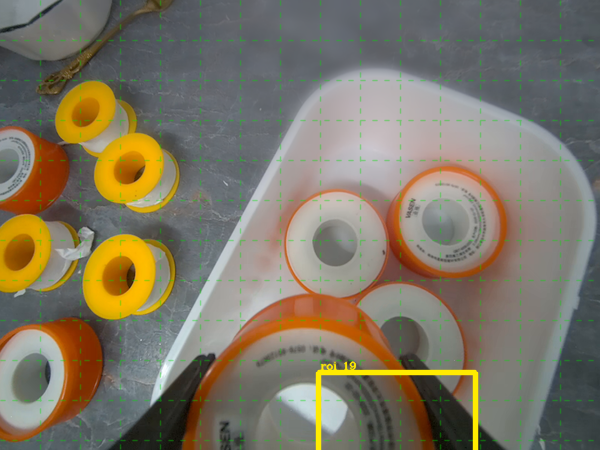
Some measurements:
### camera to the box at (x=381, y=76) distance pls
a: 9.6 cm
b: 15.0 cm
b: 15.0 cm

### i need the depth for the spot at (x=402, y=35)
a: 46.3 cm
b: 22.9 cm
b: 22.9 cm

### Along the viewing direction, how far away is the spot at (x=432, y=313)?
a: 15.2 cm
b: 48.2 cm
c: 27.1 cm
a: 15.2 cm

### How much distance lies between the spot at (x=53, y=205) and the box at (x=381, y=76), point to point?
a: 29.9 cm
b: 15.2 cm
a: 29.9 cm

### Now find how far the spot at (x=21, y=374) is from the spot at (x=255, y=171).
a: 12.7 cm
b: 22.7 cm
b: 22.7 cm

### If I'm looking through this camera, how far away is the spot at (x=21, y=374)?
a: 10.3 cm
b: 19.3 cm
b: 19.3 cm

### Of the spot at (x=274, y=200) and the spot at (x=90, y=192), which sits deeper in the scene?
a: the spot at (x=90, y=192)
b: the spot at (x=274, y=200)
a: the spot at (x=90, y=192)

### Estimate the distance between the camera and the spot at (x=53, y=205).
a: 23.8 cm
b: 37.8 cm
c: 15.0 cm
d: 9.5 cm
a: 23.8 cm

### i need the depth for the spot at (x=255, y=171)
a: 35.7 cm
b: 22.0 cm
b: 22.0 cm

